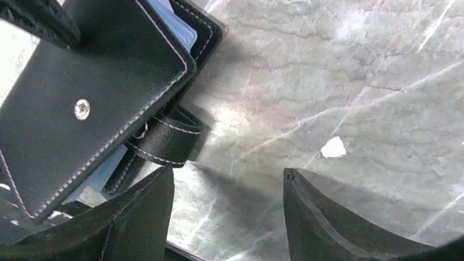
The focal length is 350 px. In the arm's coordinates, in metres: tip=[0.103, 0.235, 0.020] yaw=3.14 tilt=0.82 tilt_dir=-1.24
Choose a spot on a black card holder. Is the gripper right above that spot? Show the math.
Black card holder: at (91, 89)
Spot straight below the gripper: (235, 170)
Offset right in the image ≈ -0.055 m
Offset up in the image ≈ 0.037 m
Image right, in the arm's axes = (cos(yaw), sin(yaw)) = (cos(3.14), sin(3.14)) = (-1.000, 0.002)
Image up, in the arm's axes = (-sin(yaw), cos(yaw)) = (-0.002, -1.000)
Move = offset right × image right + offset up × image up = -0.055 × (-1.000, 0.002) + 0.037 × (-0.002, -1.000) = (0.055, -0.037) m
Target = tip + move = (0.103, 0.235) + (0.055, -0.037) = (0.158, 0.198) m
Distance to move = √(0.055² + (-0.037)²) = 0.066 m
Lined up (within 0.02 m)? 0.066 ≥ 0.02, so no
